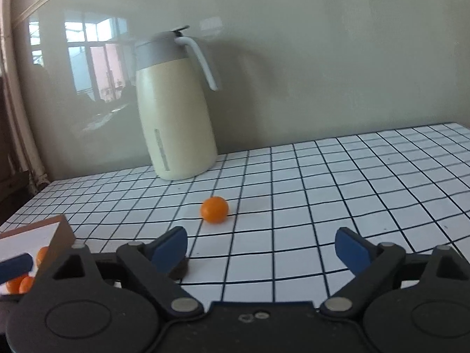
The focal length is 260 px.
Tell me how far into the scene the orange near 213,208 sits, measured from the camera.
(a) 32.1cm
(b) 50.8cm
=> a
2cm wide hole, the orange near 213,208 pass or not
(a) No
(b) Yes
=> a
